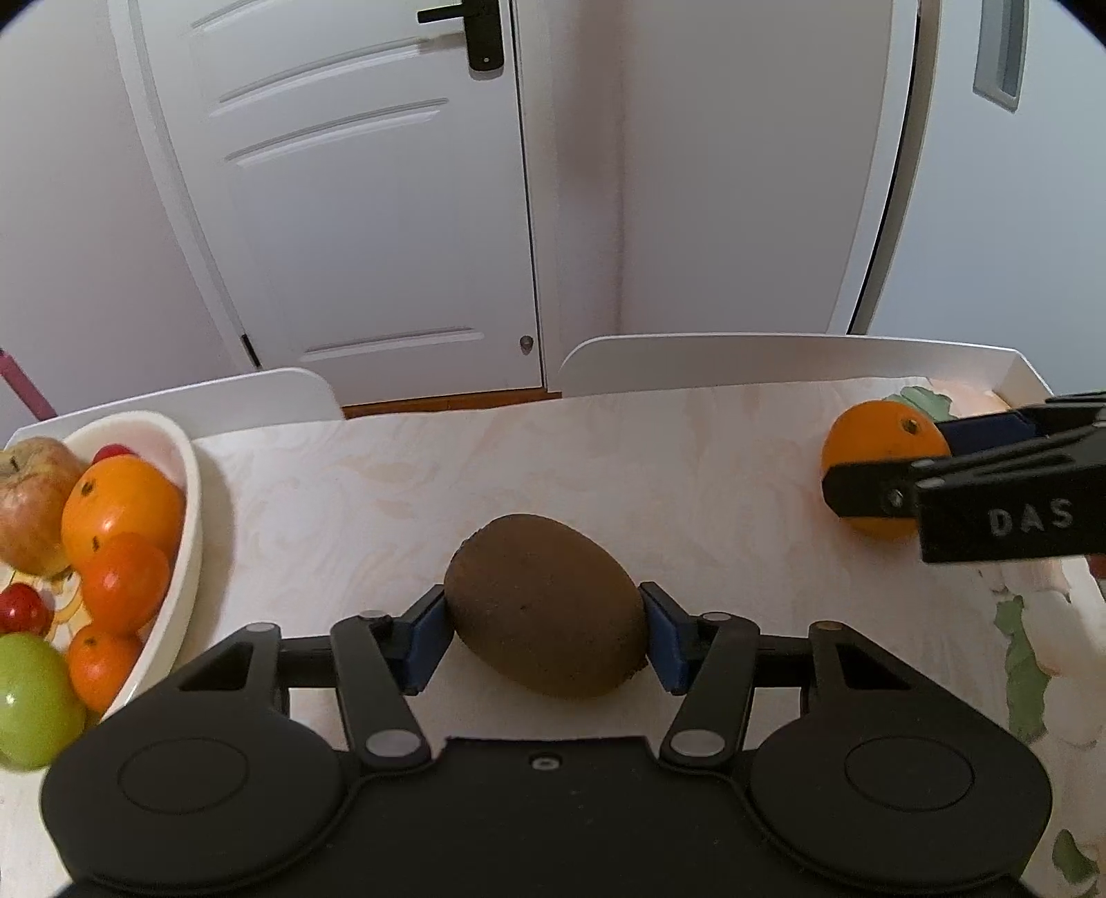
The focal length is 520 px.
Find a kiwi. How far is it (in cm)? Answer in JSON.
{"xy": [539, 599], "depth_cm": 12.8}
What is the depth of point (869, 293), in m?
0.275
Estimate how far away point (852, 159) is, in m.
0.217
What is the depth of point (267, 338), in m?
1.166
